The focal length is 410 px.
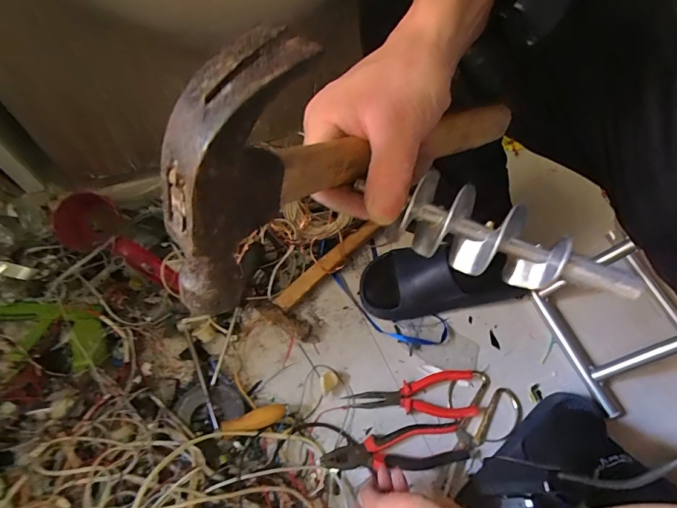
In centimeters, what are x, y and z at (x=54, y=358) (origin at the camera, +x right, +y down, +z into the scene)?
(-41.3, 15.1, 59.8)

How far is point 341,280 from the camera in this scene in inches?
26.21

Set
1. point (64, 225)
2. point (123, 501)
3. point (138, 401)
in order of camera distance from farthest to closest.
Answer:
point (64, 225), point (138, 401), point (123, 501)

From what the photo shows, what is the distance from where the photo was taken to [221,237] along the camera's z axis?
0.647ft

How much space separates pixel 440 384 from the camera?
0.613 m

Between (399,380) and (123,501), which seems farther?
(399,380)

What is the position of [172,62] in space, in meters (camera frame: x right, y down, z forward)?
(-0.202, -0.233, 0.502)

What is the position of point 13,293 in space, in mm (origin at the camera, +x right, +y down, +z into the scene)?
(-472, 58, 599)

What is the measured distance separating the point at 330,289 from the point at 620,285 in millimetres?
469

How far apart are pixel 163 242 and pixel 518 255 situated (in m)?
0.585

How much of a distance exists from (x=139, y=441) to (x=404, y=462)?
1.147 ft

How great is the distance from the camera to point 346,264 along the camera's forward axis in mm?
670

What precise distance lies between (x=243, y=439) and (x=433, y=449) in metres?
0.260

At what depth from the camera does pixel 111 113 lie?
529 millimetres

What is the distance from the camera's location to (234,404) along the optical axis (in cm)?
58.1

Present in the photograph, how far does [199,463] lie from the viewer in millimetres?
509

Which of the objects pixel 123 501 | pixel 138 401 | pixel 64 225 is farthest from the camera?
pixel 64 225

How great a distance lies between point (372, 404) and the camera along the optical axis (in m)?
0.596

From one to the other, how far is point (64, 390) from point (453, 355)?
0.568 meters

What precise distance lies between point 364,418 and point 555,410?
0.875ft

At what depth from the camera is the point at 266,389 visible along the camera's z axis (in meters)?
0.595

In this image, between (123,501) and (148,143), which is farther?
(148,143)
